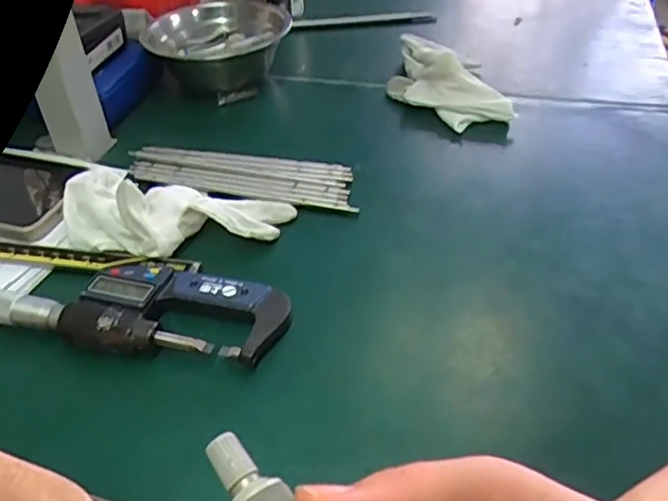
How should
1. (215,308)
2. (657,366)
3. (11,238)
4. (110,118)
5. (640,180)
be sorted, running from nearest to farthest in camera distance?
1. (657,366)
2. (215,308)
3. (11,238)
4. (640,180)
5. (110,118)

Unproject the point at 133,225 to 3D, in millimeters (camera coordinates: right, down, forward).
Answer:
(-120, -15, 367)

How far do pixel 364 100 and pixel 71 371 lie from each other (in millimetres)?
317

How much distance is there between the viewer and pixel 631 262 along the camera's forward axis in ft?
1.169

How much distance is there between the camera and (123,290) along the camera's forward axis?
0.326m

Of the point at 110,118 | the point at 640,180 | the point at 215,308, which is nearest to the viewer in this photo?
the point at 215,308

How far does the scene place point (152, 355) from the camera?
0.313 metres

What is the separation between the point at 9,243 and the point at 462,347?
10.90 inches

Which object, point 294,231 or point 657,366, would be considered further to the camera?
point 294,231

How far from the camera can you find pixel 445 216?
1.267 ft

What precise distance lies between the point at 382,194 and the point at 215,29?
0.236 m

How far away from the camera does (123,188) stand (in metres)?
0.372

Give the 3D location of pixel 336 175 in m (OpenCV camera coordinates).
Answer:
(0.002, -0.051, 0.417)

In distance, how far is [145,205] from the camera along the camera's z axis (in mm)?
372

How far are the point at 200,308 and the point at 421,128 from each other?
0.226 m

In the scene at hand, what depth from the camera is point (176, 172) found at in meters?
0.424

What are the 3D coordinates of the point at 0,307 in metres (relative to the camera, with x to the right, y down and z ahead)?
(-0.175, 0.030, 0.322)

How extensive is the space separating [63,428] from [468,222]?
0.254 meters

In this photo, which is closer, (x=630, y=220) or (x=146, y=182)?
(x=630, y=220)

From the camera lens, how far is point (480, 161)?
17.34 inches

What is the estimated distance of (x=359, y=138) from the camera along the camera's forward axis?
0.475m

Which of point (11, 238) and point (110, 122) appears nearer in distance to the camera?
point (11, 238)

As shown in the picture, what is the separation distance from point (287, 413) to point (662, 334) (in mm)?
192
